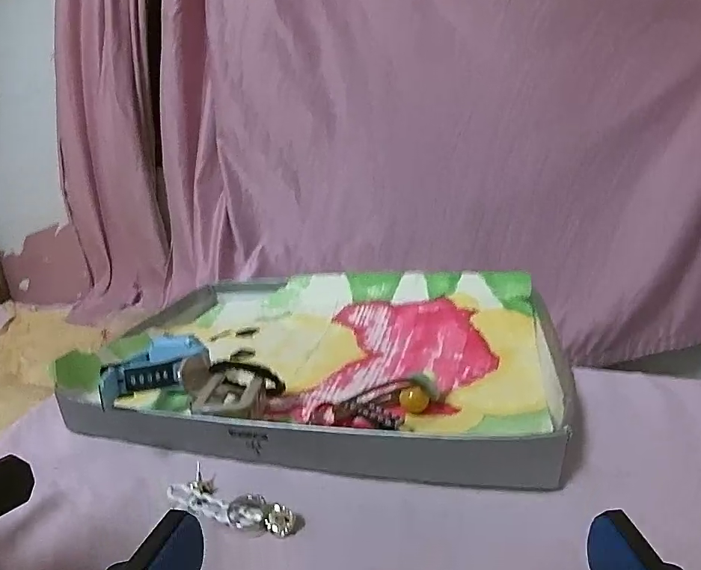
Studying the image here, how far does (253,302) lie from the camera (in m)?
0.487

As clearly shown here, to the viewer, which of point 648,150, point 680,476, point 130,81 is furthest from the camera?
point 130,81

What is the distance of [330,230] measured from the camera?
3.563 ft

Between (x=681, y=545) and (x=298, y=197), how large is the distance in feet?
3.391

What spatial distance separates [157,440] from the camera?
0.259 m

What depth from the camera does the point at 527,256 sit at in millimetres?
983

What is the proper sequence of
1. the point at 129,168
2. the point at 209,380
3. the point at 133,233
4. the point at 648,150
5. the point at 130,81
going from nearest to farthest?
the point at 209,380
the point at 648,150
the point at 130,81
the point at 129,168
the point at 133,233

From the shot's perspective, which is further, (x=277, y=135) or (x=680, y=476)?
(x=277, y=135)

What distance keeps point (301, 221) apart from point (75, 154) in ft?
3.735

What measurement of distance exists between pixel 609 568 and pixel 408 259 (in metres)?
0.996

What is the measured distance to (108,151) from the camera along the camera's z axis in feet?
4.737

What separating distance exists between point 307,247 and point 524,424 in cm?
87.9

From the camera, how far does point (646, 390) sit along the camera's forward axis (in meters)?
0.278

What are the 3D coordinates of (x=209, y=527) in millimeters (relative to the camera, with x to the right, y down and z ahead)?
(-73, 116, 197)

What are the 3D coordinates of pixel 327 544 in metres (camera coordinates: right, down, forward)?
(-0.012, 0.116, 0.184)

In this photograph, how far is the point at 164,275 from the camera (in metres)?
1.506

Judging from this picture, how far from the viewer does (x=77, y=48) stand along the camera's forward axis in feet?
4.628

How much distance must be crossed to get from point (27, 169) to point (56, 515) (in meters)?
2.178

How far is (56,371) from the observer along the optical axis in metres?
0.293

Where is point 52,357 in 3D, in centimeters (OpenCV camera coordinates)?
(-103.3, 18.9, 133.7)

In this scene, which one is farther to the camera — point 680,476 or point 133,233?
point 133,233

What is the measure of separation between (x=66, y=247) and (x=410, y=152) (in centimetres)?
158.6

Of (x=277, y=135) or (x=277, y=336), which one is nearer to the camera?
(x=277, y=336)
